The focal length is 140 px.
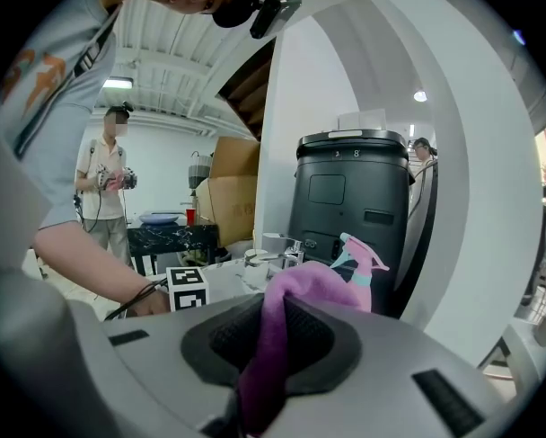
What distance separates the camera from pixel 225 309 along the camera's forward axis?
71mm

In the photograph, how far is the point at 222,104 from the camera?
1926 mm

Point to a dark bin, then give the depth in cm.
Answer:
(347,192), 49.8 cm

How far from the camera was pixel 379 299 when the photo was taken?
43.0 centimetres

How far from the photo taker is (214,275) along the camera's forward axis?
37.3 cm

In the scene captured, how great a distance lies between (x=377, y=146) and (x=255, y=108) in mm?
2251

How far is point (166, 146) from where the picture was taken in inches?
91.97

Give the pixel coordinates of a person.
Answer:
(105, 186)

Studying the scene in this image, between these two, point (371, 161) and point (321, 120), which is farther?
point (321, 120)

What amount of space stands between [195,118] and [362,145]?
3040mm

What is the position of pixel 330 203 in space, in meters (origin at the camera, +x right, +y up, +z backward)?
(0.242, 0.065, -0.542)

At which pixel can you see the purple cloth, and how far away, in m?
(307, 285), 0.103 m

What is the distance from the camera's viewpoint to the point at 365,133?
1.296 ft

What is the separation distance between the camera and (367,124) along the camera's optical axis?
1.185m

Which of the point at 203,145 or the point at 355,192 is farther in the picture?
the point at 203,145

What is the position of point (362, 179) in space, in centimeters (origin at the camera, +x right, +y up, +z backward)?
(34.6, 15.7, -46.5)

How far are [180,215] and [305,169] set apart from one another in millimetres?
1055

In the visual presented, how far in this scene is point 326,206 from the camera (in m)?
0.552

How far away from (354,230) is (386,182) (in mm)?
227

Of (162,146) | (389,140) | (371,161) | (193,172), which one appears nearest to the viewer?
(389,140)
